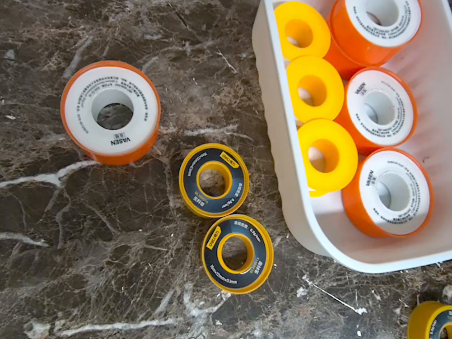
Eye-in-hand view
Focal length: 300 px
Q1. From the plain yellow spool at (x=323, y=136), which vertical direction in the image leads to the orange white-faced tape spool at (x=109, y=83)? Select up or down.
(A) up
(B) down
A1. A

Q2. The plain yellow spool at (x=323, y=136) is the destination. Which way should the orange white-faced tape spool at (x=109, y=83) be pushed: left or right?
(A) right
(B) left
A2. A

Q3. With fingers that open to 0.2 meters, is the orange white-faced tape spool at (x=109, y=83) too wide for the gripper to close around it?
(A) Yes
(B) No
A3. B

